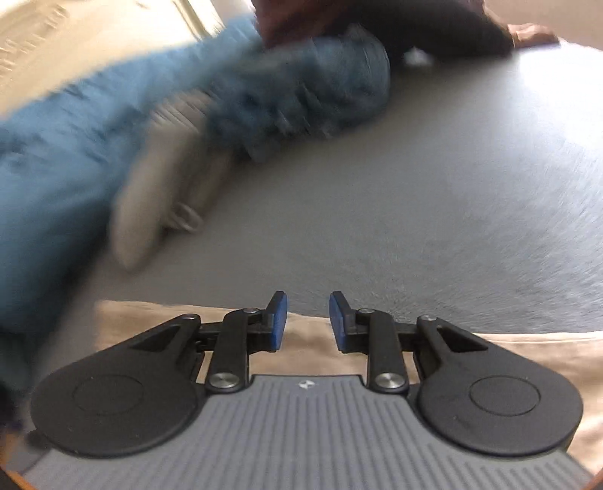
For the log: distance between the spot at pixel column 228, row 464 and the spot at pixel column 492, row 354?
A. 0.070 m
B. 0.049 m
C. 0.035 m

A. 0.070 m

Which one's further back, the spot at pixel column 228, row 464 or the spot at pixel column 271, row 2?
A. the spot at pixel column 228, row 464
B. the spot at pixel column 271, row 2

B. the spot at pixel column 271, row 2

The spot at pixel column 271, row 2 is how far from the spot at pixel column 230, row 373?
A. 0.614 m
B. 0.334 m

A. 0.614 m

Please compare the spot at pixel column 311, row 120 and the spot at pixel column 492, row 354 and say which is nearer to the camera.
A. the spot at pixel column 492, row 354
B. the spot at pixel column 311, row 120

A. the spot at pixel column 492, row 354

Measure the straight-line distance from the spot at pixel column 111, row 359 to the spot at pixel column 503, row 425.
A. 0.046 m
B. 0.094 m

B. 0.094 m

What's the depth of the spot at pixel column 230, row 373 in this frame?
A. 0.033 m
B. 0.061 m

B. 0.061 m

For my depth test, please say which of the spot at pixel column 503, row 425 and the spot at pixel column 111, row 359 is the farther object.
A. the spot at pixel column 111, row 359
B. the spot at pixel column 503, row 425

A. the spot at pixel column 111, row 359

